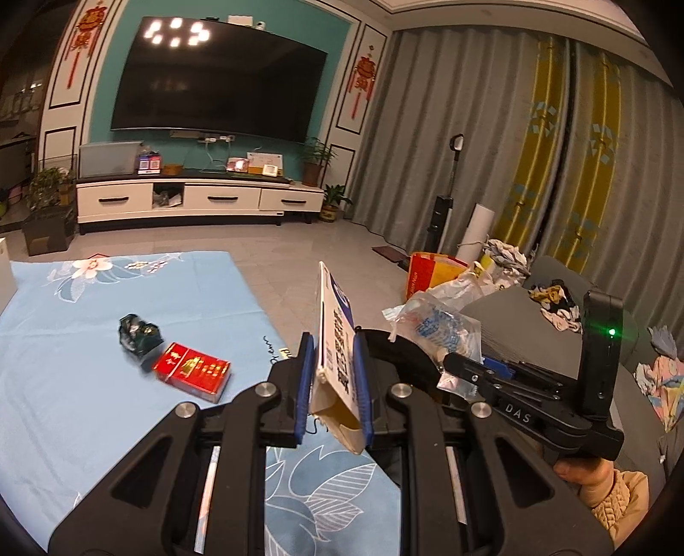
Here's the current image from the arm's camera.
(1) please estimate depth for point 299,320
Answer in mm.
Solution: Its depth is about 1129 millimeters.
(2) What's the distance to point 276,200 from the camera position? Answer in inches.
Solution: It's 79.3 inches away.
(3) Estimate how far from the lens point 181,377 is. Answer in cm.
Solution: Its depth is about 25.6 centimeters.
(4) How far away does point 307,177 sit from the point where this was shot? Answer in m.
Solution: About 2.277 meters from the camera.
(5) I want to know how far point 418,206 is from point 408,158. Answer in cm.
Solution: Roughly 48.0 centimeters in a straight line.
